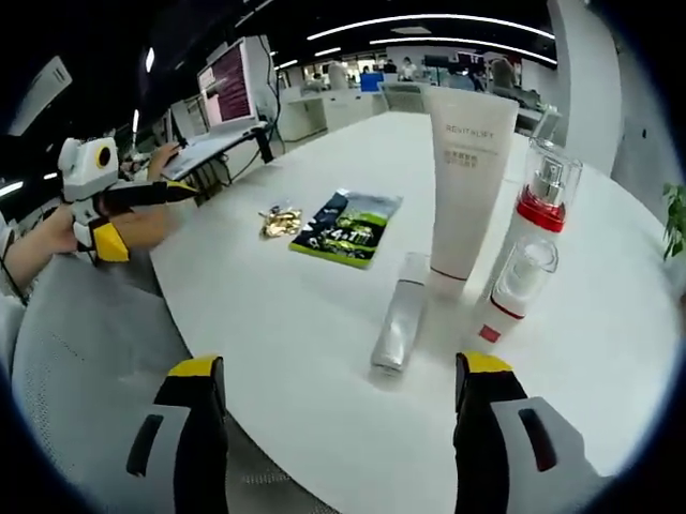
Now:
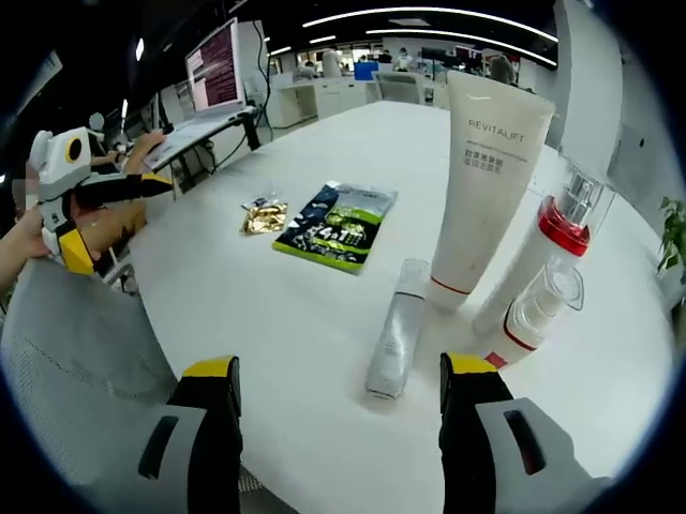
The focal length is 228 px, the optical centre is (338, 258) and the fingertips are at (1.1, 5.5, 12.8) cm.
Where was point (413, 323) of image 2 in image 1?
[414, 306]
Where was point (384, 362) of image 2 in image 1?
[389, 342]
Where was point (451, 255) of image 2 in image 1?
[445, 245]
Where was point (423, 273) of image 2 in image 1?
[424, 264]
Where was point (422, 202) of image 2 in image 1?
[424, 205]
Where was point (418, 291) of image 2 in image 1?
[419, 279]
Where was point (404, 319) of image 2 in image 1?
[406, 303]
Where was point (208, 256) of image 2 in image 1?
[228, 259]
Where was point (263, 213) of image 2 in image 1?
[279, 219]
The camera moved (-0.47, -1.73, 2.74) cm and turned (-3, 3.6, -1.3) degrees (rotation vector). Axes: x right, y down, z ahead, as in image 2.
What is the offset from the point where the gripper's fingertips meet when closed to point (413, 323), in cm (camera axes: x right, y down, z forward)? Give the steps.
Same point in image 1: (414, 306)
Lens distortion: small
Without the rotation = (414, 306) rotated by (3, -3.6, 1.3) degrees = (397, 294)
Parallax in y = 294 − 323 = -29 px
Pixels from centre = 294 − 258 = 36 px
Depth = (focal length × move down − pixels from centre × move ahead) ÷ parallax = (228 × (-1.73) − 36 × 2.74) ÷ (-29) = (-394.44 − 98.64) ÷ (-29) = -493.08 ÷ (-29) = 17.0 cm
Right of the camera ≈ 5.9 cm
Down from the camera ≈ 5.2 cm
Offset = (right, down, depth) − fingertips = (5.9, 5.2, 17.0) − (1.1, 5.5, 12.8) = (4.8, -0.3, 4.2) cm
Would closing now pinch that exact spot? no
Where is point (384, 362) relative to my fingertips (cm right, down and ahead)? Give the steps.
Same point in image 1: (389, 342)
Lens distortion: too large to triangulate
Depth ≈ 14.4 cm
Right of the camera ≈ 3.2 cm
Down from the camera ≈ 7.3 cm
Offset = (right, down, depth) − fingertips = (3.2, 7.3, 14.4) − (1.1, 5.5, 12.8) = (2.1, 1.8, 1.6) cm
Would closing now pinch that exact spot? no
